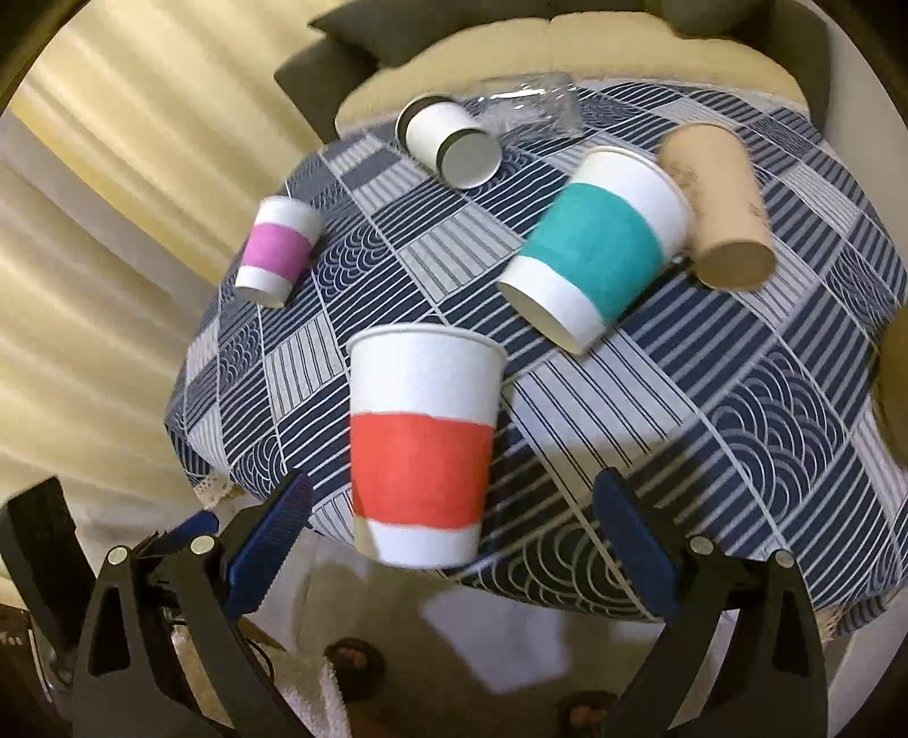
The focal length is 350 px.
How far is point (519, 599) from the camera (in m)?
0.141
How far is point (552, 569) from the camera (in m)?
0.133
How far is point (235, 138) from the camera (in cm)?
68.1
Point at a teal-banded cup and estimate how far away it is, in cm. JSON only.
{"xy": [619, 221], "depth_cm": 12.6}
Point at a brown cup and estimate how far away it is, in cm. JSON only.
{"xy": [704, 157], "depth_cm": 12.1}
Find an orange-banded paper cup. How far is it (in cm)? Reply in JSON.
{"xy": [424, 382], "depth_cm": 12.6}
